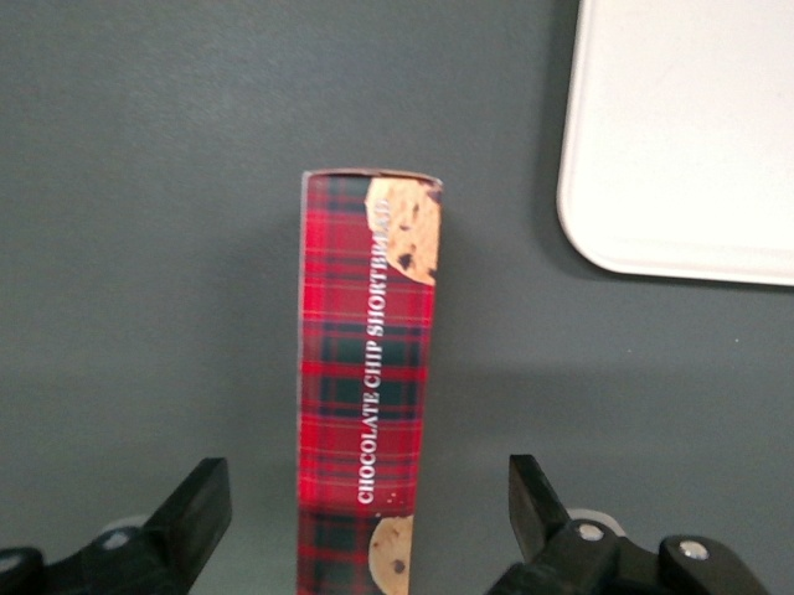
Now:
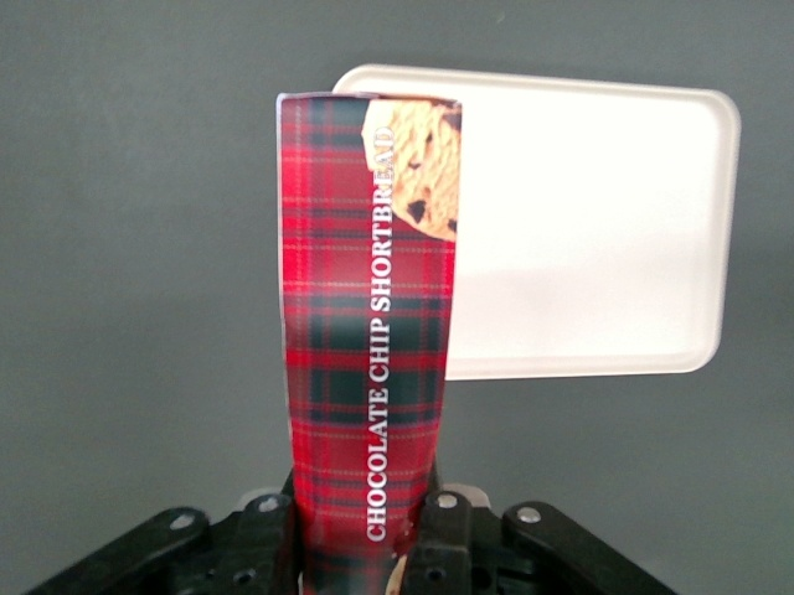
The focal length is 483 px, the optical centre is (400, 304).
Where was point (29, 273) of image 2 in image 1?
out of view
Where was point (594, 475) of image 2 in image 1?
out of view
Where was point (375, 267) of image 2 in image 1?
moved
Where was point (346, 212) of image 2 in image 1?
moved
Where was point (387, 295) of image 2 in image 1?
moved
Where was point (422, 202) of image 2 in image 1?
moved
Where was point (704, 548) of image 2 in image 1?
out of view
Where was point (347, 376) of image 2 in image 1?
moved
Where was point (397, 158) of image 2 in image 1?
moved
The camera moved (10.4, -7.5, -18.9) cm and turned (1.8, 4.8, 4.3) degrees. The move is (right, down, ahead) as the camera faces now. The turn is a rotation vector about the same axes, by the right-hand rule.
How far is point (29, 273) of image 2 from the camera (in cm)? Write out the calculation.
Match in image 1: out of view, so can't triangulate
Estimated depth ≈ 37.6 cm
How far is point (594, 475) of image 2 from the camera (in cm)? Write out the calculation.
Match in image 1: out of view, so can't triangulate
Estimated depth ≈ 47.4 cm
